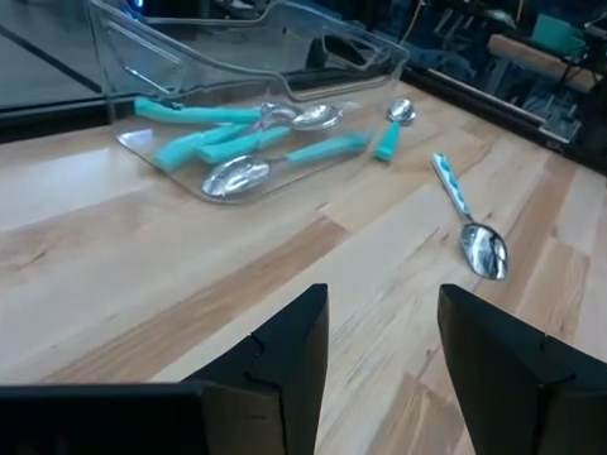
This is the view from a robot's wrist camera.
i need the depth for the spot at column 452, row 212
[A] 8.6 in
[B] 5.0 in
[C] 15.0 in
Answer:
[C]
I want to know how far the spot at column 506, row 48 is from the camera.
[A] 68.9 in
[B] 38.6 in
Answer:
[A]
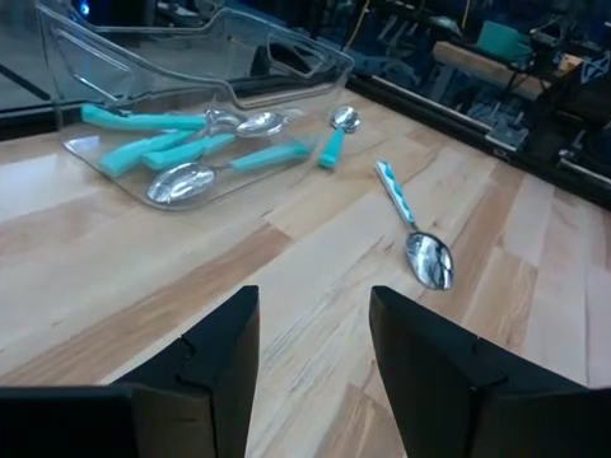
i need the depth for the spot at column 242, row 378
[A] 6.1 in
[B] 3.1 in
Answer:
[B]
I want to know how far the spot at column 56, row 125 is from the camera.
[A] 3.6 in
[B] 7.1 in
[C] 13.7 in
Answer:
[C]
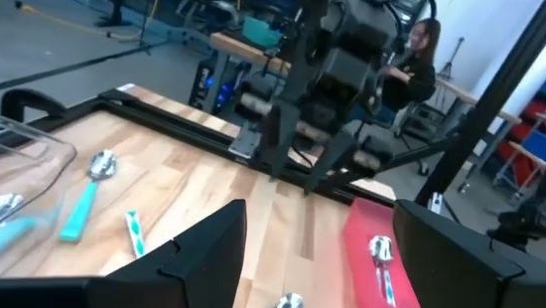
i need the depth for the spot at column 222, row 267
[A] 0.7 in
[B] 1.5 in
[C] 6.8 in
[D] 3.2 in
Answer:
[D]
I want to know how far the spot at column 229, row 169 is from the camera.
[A] 224.3 in
[B] 26.3 in
[C] 53.8 in
[D] 109.8 in
Answer:
[B]
